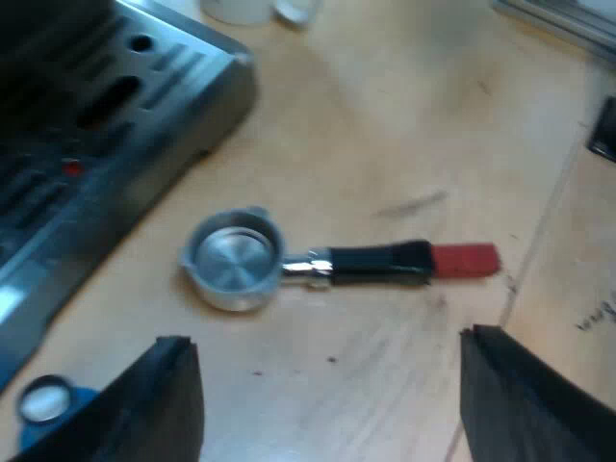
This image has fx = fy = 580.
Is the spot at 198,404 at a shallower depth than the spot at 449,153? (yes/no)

yes

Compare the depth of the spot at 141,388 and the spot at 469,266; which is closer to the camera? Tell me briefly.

The spot at 141,388, by the look of it.

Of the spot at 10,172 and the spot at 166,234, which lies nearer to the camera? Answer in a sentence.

The closer one is the spot at 10,172.

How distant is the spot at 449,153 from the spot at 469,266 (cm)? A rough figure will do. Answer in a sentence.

My estimate is 12 centimeters.

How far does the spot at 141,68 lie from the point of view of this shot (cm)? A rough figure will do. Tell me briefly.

39 centimeters.

